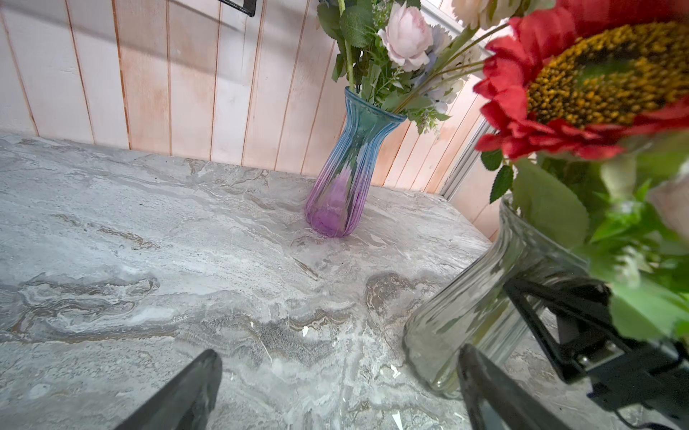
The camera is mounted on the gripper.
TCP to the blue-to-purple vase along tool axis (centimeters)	31.5
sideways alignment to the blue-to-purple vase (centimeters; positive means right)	+0.7
